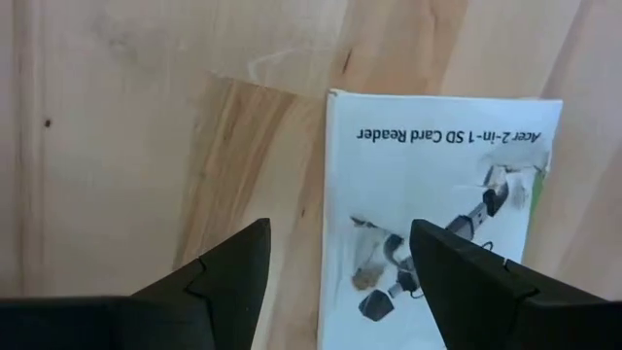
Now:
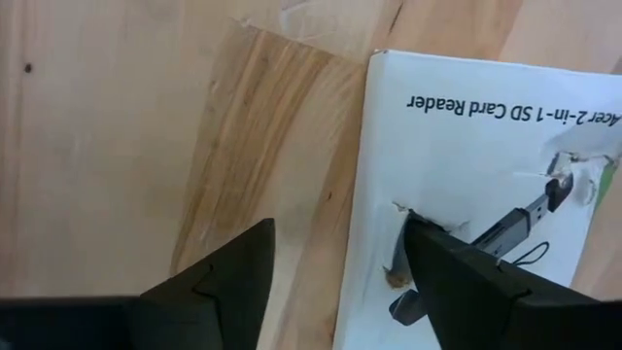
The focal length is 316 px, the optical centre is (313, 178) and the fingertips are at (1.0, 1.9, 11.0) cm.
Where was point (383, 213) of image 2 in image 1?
[346, 226]
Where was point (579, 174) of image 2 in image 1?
[514, 182]
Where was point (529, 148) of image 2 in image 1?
[464, 164]
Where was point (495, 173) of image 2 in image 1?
[436, 185]
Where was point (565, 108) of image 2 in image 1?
[491, 130]
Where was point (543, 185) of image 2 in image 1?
[481, 194]
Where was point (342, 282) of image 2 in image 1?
[320, 284]
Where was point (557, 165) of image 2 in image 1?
[492, 177]
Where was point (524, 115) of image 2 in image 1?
[457, 138]
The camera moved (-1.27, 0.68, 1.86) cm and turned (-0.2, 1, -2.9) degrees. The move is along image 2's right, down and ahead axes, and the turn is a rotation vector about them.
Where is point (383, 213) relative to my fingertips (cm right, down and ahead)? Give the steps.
Same point in image 1: (346, 226)
Lens distortion: small
Corrected for the turn = (346, 226) rotated by (0.2, -1, 2.9) degrees = (338, 226)
Parallax in x = 338 − 383 = -45 px
Pixels from centre = 338 − 313 = 25 px
Depth = (focal length × move right − pixels from centre × move ahead) ÷ parallax = (316 × (-1.27) − 25 × 1.86) ÷ (-45) = (-401.32 − 46.5) ÷ (-45) = -447.82 ÷ (-45) = 10.0 cm
Right of the camera = (x − centre x) × depth ÷ focal length = (383 − 313) × 10.0 ÷ 316 = 2.2 cm
Down from the camera = (y − centre y) × depth ÷ focal length = (213 − 178) × 10.0 ÷ 316 = 1.1 cm
Offset = (right, down, depth) − fingertips = (2.2, 1.1, 10.0) − (1.0, 1.9, 11.0) = (1.2, -0.8, -1.0) cm
Is that point where the fingertips would close? maybe
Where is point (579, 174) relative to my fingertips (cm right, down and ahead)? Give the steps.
Same point in image 1: (514, 182)
Lens distortion: small
Corrected for the turn = (514, 182) rotated by (0.2, -1, 2.9) degrees = (506, 191)
Parallax in x = 506 − 579 = -73 px
Pixels from centre = 506 − 313 = 193 px
Depth = (focal length × move right − pixels from centre × move ahead) ÷ parallax = (316 × (-1.27) − 193 × 1.86) ÷ (-73) = (-401.32 − 358.98) ÷ (-73) = -760.3 ÷ (-73) = 10.4 cm
Right of the camera = (x − centre x) × depth ÷ focal length = (579 − 313) × 10.4 ÷ 316 = 8.8 cm
Down from the camera = (y − centre y) × depth ÷ focal length = (174 − 178) × 10.4 ÷ 316 = -0.1 cm
Offset = (right, down, depth) − fingertips = (8.8, -0.1, 10.4) − (1.0, 1.9, 11.0) = (7.8, -2.0, -0.6) cm
Is that point where the fingertips would close? no
